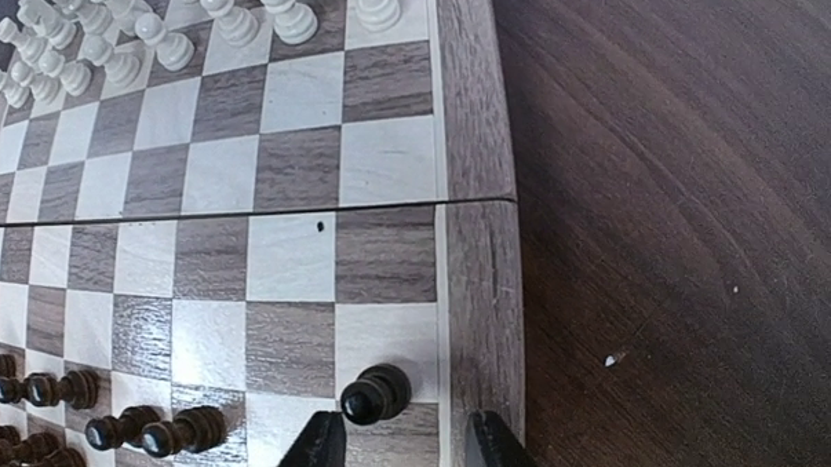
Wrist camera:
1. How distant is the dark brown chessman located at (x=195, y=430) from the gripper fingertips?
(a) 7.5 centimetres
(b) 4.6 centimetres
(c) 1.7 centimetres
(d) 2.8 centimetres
(a)
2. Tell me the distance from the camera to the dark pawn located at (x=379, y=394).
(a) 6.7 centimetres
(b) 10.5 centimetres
(b)
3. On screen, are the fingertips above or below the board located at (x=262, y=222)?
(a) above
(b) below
(b)
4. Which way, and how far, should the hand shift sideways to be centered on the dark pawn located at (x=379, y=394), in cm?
0.6 centimetres left
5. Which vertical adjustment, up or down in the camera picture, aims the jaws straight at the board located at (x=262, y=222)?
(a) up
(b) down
(a)
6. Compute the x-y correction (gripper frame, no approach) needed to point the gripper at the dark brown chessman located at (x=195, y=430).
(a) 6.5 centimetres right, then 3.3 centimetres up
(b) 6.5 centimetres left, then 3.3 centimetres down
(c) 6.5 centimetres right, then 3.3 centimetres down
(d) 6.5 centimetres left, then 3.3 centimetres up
(b)
